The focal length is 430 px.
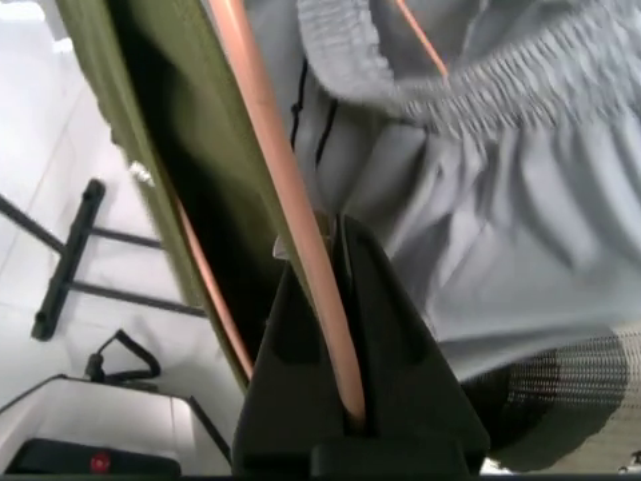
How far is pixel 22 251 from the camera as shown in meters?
1.00

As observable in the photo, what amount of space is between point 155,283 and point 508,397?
895 millimetres

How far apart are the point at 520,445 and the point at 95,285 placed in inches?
39.46

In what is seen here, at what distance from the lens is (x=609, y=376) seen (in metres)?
0.88

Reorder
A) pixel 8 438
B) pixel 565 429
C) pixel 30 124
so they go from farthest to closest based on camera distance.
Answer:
pixel 30 124 > pixel 565 429 > pixel 8 438

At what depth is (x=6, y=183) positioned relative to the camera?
1040mm

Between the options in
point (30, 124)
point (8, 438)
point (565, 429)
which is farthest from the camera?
point (30, 124)

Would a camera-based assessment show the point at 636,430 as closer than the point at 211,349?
Yes

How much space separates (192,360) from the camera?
0.99 metres

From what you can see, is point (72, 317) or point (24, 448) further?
point (72, 317)

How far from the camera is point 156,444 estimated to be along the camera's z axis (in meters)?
0.71

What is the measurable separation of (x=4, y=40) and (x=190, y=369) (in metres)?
1.05

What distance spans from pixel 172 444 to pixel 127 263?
0.48 metres

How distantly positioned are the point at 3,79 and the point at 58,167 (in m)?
0.31

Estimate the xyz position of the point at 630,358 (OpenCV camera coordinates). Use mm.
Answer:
(590, 225, 845)

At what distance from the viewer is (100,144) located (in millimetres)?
1113

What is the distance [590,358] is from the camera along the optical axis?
36.32 inches

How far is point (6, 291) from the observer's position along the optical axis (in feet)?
3.17

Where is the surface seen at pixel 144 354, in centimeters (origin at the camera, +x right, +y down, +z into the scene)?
(-40.7, 26.5, 97.5)

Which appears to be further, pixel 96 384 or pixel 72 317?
pixel 72 317

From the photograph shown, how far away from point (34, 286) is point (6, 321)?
96 mm

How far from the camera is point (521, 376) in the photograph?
104.2cm

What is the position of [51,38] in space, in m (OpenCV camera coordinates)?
(-0.756, -0.569, 1.155)
